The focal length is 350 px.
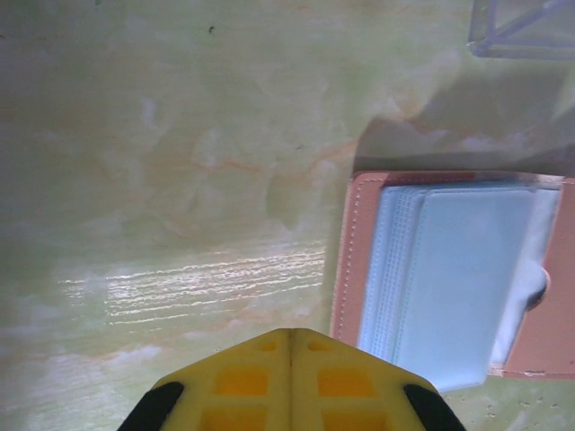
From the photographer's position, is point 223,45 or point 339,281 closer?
point 223,45

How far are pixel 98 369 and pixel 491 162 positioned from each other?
172 mm

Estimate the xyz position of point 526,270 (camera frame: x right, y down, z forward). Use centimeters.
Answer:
(10.9, 2.5, 16.0)

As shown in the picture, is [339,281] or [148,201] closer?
[148,201]

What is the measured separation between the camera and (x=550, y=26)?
13.7 cm

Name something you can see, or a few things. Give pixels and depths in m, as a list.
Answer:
- table [181,180]: 0.109 m

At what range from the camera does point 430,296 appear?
0.14m

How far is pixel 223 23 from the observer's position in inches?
3.91

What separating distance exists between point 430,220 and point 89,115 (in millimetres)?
116

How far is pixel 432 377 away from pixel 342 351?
0.11 metres

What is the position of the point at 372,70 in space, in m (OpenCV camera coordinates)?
(0.029, -0.049, 0.119)

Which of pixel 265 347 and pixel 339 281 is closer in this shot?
pixel 265 347

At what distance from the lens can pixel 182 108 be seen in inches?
4.05

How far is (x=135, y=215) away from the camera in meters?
0.11

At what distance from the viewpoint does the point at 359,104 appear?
4.76 inches

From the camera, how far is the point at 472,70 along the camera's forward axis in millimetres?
132

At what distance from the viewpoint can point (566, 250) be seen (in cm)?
15.7
